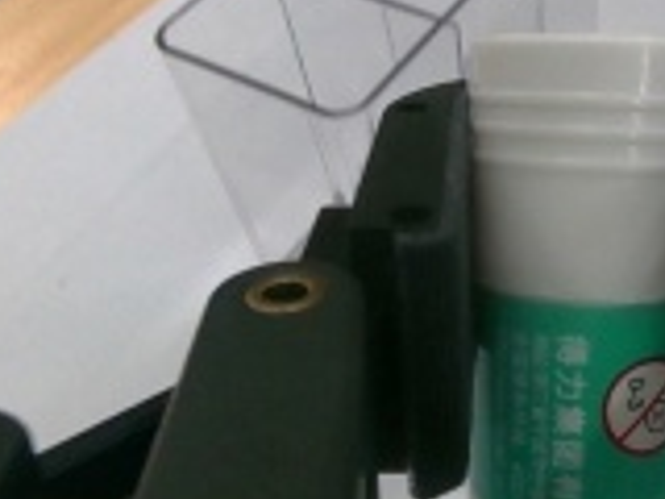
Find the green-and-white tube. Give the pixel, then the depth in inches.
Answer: <588, 434>, 4 in
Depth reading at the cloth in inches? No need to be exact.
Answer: cloth not visible
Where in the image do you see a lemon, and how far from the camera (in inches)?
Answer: no lemon in this image
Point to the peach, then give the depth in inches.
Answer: no peach visible
